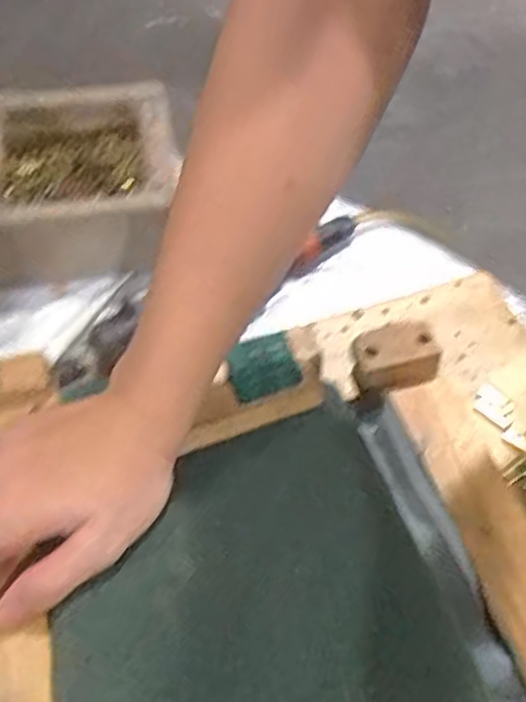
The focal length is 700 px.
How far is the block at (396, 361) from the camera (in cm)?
49.5
